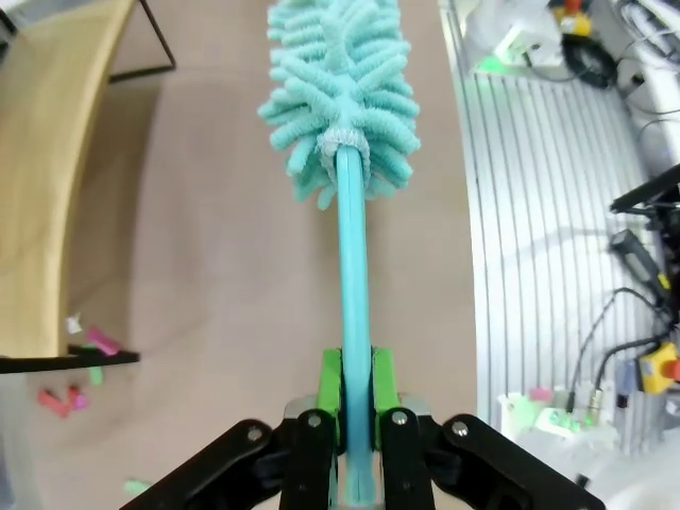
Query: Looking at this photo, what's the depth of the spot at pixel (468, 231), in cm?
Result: 44.7 cm
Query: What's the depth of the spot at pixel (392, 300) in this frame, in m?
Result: 0.428 m
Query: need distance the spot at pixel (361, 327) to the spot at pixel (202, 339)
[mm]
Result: 331 mm
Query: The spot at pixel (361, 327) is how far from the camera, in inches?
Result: 5.1 in
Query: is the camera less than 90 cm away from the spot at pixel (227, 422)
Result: yep
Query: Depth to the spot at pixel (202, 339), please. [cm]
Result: 40.8 cm
